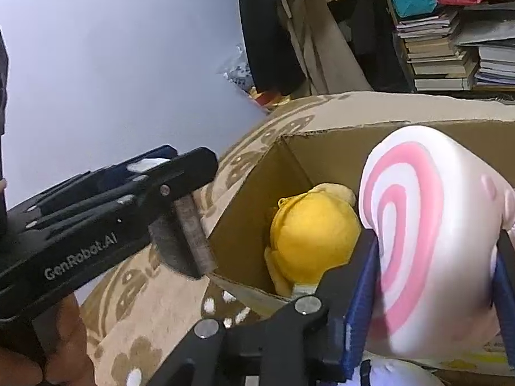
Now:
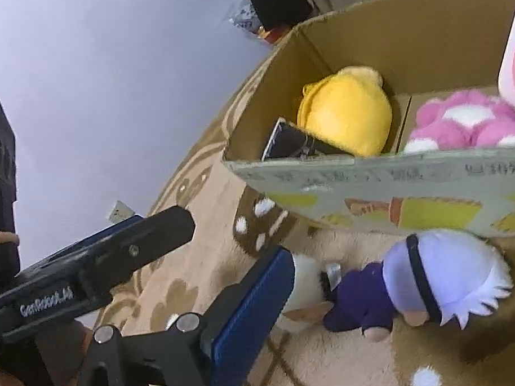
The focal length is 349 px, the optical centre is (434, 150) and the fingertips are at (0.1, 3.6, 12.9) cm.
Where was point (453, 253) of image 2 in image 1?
[400, 385]
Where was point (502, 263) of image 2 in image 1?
out of view
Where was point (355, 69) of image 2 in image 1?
[331, 186]
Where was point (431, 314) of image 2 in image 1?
out of view
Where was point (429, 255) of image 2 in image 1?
[379, 385]
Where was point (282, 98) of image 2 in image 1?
[258, 204]
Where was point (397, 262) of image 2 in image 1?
out of view
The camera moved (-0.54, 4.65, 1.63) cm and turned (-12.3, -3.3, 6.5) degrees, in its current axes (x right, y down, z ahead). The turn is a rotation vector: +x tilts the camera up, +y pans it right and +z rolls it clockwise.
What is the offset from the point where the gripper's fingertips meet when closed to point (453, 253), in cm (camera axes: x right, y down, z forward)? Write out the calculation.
Same point in image 1: (400, 385)
Lens distortion: too large to triangulate
Depth ≈ 17.8 cm
Right of the camera ≈ 1.0 cm
Down from the camera ≈ 5.5 cm
From the fingertips = (right, down, depth) - fingertips = (1.0, 5.5, 17.8) - (0.1, 3.6, 12.9) = (0.9, 1.9, 4.9) cm
Between the fingers? no
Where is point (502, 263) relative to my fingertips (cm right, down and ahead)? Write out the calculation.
Same point in image 1: out of view, so can't triangulate
Depth ≈ 18.6 cm
Right of the camera ≈ 3.9 cm
Down from the camera ≈ 6.3 cm
From the fingertips = (right, down, depth) - fingertips = (3.9, 6.3, 18.6) - (0.1, 3.6, 12.9) = (3.8, 2.7, 5.7) cm
Between the fingers? no
